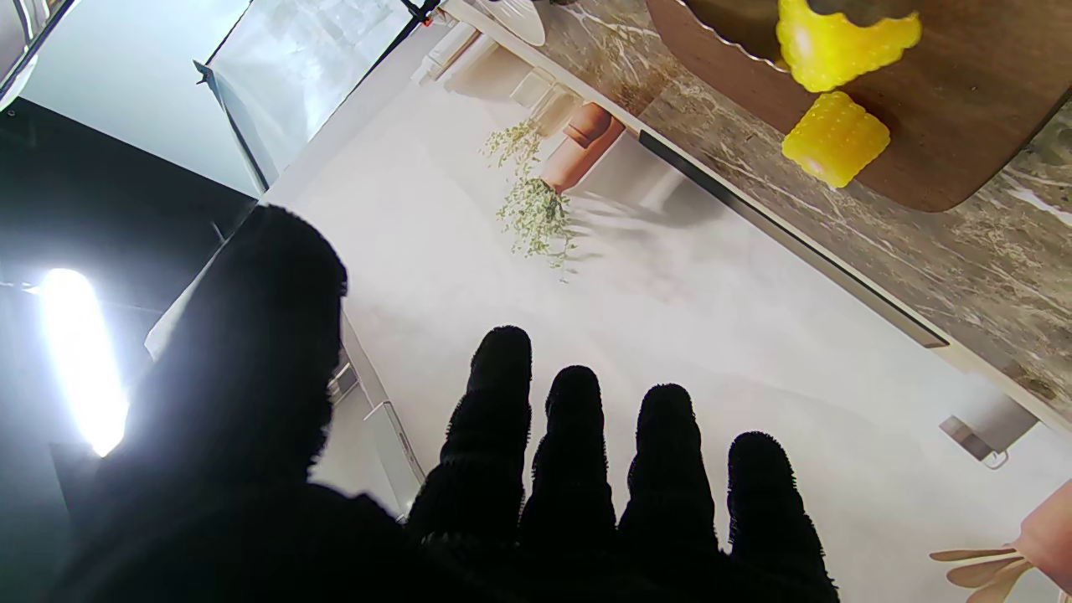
In camera coordinates, the corn chunk near (839,136) has a depth of 24.8 cm.
The width of the corn chunk near (839,136) is 4.3 cm.
